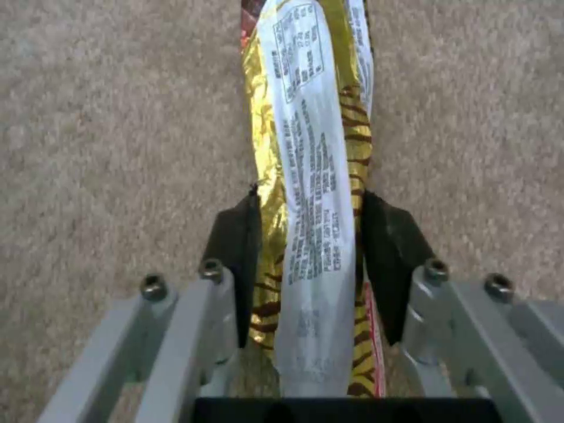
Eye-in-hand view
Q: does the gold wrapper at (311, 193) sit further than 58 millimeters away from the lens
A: yes
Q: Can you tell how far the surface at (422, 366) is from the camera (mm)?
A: 87 millimeters
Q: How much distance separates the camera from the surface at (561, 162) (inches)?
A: 5.0 inches
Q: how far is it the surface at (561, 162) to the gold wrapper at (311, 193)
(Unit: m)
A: 0.114 meters
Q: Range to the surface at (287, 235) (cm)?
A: 12.0 centimeters
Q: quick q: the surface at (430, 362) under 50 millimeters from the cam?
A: no
